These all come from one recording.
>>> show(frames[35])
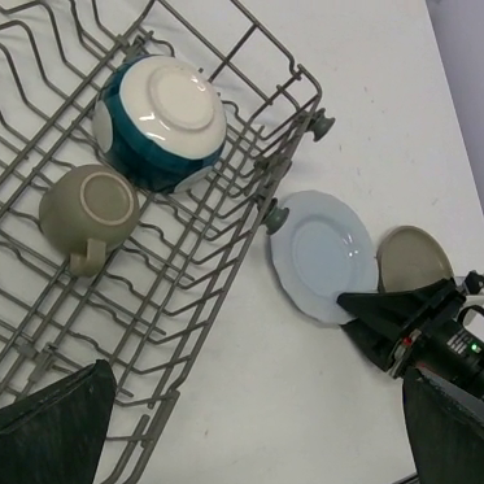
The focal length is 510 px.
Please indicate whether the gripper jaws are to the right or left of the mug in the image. right
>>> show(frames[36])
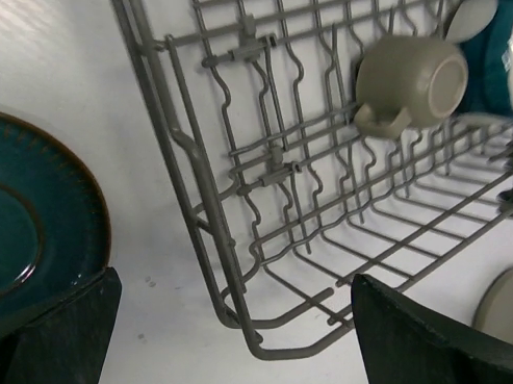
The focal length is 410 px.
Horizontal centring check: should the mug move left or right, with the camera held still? left
